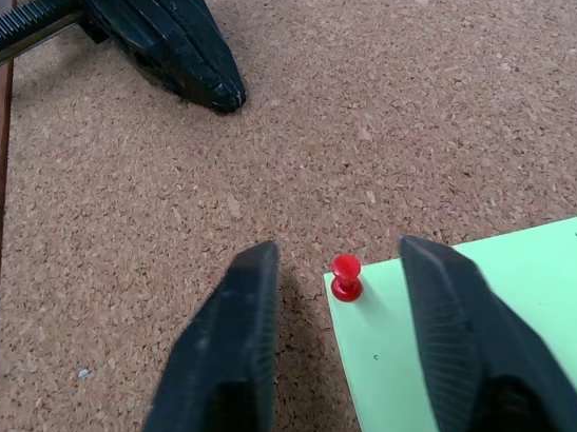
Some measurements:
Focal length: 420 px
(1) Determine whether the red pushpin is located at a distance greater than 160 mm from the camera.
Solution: No
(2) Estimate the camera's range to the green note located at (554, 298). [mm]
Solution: 99 mm
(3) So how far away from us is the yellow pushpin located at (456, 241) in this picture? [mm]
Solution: Not in view
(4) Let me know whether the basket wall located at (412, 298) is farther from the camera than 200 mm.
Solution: Not in frame
